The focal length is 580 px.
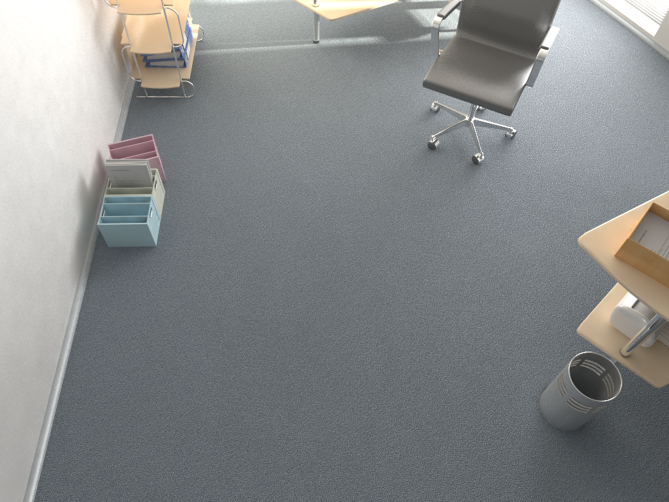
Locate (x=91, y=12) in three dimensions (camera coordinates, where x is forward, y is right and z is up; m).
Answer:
(3.09, -1.30, 1.27)

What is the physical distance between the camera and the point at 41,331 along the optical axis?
2.47 m

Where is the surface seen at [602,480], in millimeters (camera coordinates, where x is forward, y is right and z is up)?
(2419, 1120, -956)

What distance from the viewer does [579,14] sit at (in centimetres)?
429

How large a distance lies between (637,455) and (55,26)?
3.21m

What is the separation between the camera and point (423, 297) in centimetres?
289

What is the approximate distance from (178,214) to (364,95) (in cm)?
144

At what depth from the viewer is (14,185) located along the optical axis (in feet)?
7.43

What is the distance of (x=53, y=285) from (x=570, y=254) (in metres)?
2.55

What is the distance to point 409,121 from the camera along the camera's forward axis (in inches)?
142

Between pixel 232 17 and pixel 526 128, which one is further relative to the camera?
pixel 232 17

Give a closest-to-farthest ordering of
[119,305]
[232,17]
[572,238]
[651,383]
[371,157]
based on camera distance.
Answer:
1. [651,383]
2. [119,305]
3. [572,238]
4. [371,157]
5. [232,17]

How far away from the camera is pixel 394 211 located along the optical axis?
3.20 meters

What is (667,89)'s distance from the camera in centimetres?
384

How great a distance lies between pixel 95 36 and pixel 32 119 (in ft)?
3.10

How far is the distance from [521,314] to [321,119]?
5.50 ft

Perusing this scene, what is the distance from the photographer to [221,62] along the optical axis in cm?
388

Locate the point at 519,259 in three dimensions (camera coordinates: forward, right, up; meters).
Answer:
(3.04, 0.97, -0.05)

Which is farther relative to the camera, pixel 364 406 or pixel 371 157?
pixel 371 157

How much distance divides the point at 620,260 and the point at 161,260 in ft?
6.96

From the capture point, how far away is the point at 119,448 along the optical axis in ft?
8.02

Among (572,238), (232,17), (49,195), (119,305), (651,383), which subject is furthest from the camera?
(232,17)
